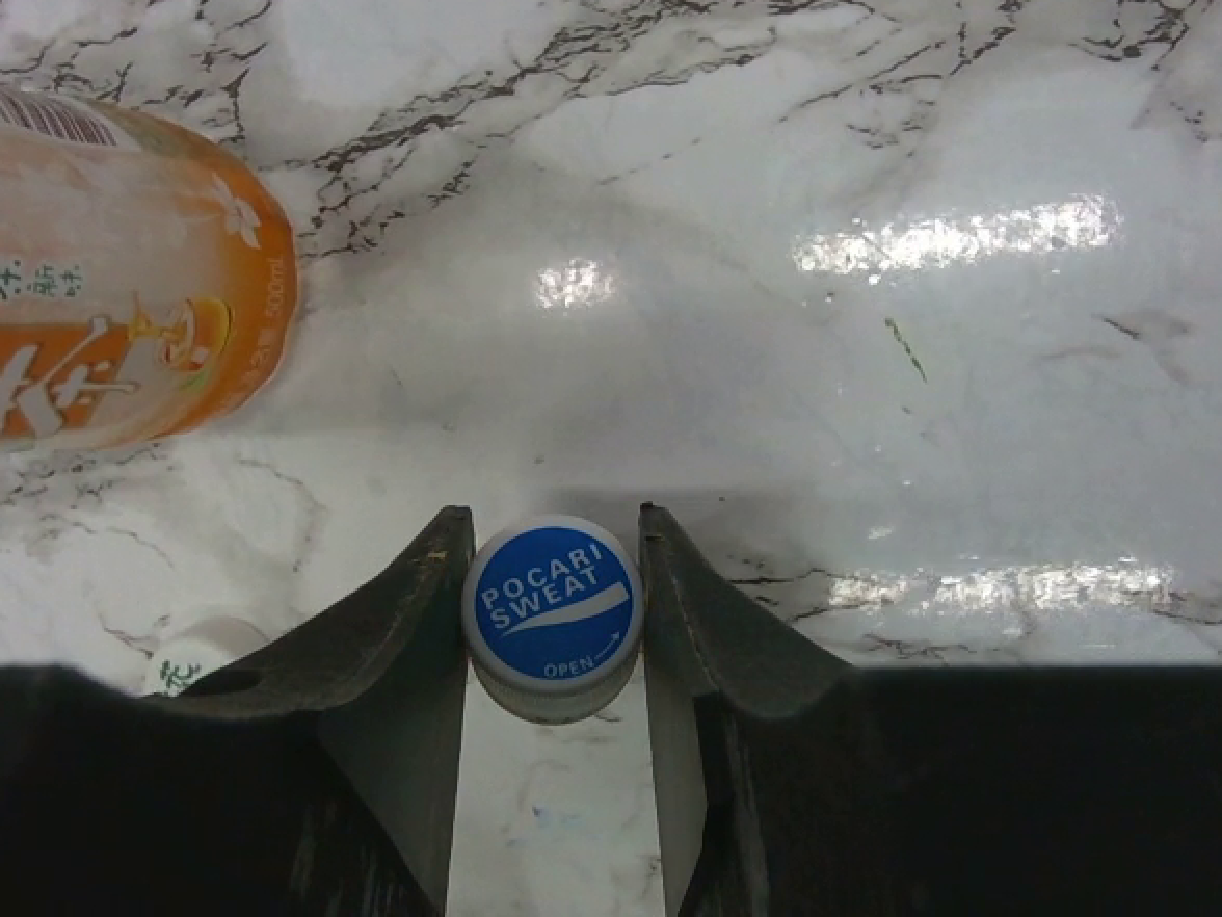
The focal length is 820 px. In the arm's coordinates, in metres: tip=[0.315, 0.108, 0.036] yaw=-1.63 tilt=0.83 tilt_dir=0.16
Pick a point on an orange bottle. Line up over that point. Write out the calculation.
Orange bottle: pixel (109, 260)
Going straight down, the gripper lands at: (558, 530)
Offset right in the image ≈ -0.058 m
Offset up in the image ≈ 0.046 m
Image right, in the arm's axes = (cos(yaw), sin(yaw)) = (cos(-1.63), sin(-1.63)) = (-0.059, -0.998)
Image up, in the arm's axes = (-sin(yaw), cos(yaw)) = (0.998, -0.059)
Move = offset right × image right + offset up × image up = -0.058 × (-0.059, -0.998) + 0.046 × (0.998, -0.059) = (0.049, 0.055) m
Goal = tip + move = (0.315, 0.108) + (0.049, 0.055) = (0.364, 0.163) m
Distance to move = √(0.049² + 0.055²) = 0.074 m
Lined up before the move (within 0.02 m)? 0.074 ≥ 0.02, so no
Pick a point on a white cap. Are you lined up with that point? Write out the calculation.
White cap: pixel (551, 595)
Going straight down, the gripper lands at: (558, 530)
Offset right in the image ≈ 0.005 m
Offset up in the image ≈ -0.006 m
Image right, in the arm's axes = (cos(yaw), sin(yaw)) = (cos(-1.63), sin(-1.63)) = (-0.059, -0.998)
Image up, in the arm's axes = (-sin(yaw), cos(yaw)) = (0.998, -0.059)
Move = offset right × image right + offset up × image up = 0.005 × (-0.059, -0.998) + (-0.006) × (0.998, -0.059) = (-0.006, -0.005) m
Goal = tip + move = (0.315, 0.108) + (-0.006, -0.005) = (0.309, 0.103) m
Distance to move = √((-0.006)² + (-0.005)²) = 0.008 m
Lined up (within 0.02 m)? 0.008 < 0.02, so yes
